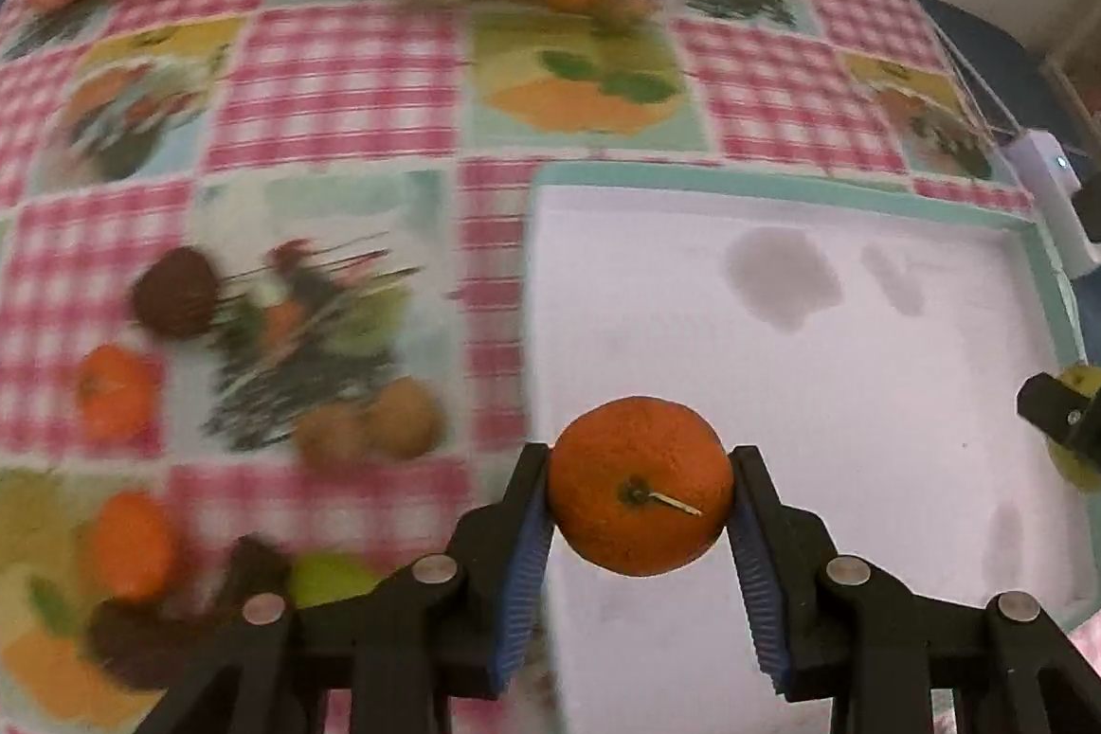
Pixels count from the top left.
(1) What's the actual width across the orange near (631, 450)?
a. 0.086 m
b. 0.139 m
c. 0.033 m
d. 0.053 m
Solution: c. 0.033 m
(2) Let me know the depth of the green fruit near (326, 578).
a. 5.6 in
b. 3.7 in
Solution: a. 5.6 in
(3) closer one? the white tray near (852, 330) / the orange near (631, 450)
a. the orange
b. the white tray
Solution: a. the orange
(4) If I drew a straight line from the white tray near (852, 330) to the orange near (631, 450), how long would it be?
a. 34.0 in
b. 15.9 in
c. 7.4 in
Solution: c. 7.4 in
